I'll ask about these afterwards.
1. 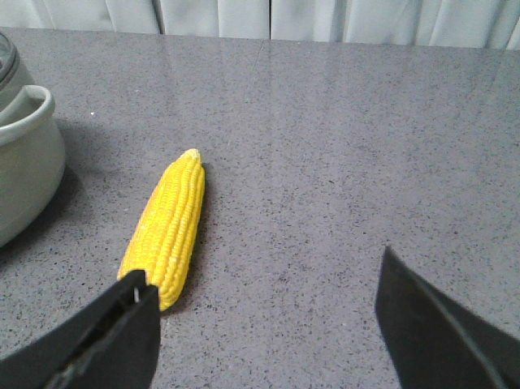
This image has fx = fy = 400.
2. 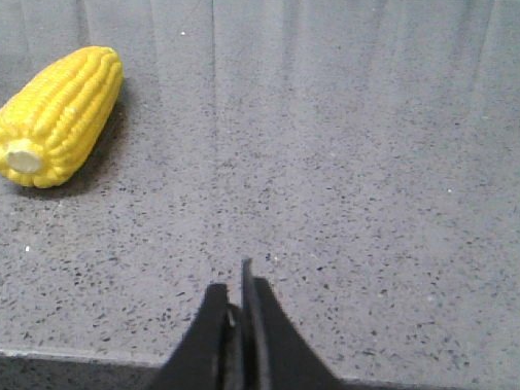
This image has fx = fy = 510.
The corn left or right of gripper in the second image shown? Left
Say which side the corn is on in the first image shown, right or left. Left
